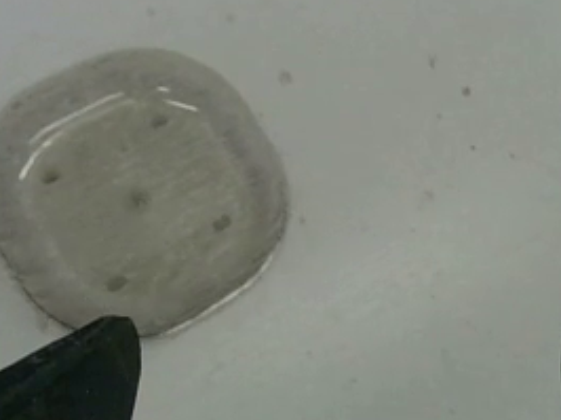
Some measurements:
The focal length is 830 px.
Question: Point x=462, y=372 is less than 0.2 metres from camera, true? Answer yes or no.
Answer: no

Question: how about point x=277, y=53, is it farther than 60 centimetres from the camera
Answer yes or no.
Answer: no

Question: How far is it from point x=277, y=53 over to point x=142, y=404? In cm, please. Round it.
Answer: Around 20 centimetres.

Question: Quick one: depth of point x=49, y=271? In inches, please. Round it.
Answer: Estimated at 17 inches.

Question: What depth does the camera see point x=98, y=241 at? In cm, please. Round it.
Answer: Roughly 43 centimetres from the viewpoint.

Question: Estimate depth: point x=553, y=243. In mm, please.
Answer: Close to 463 millimetres.

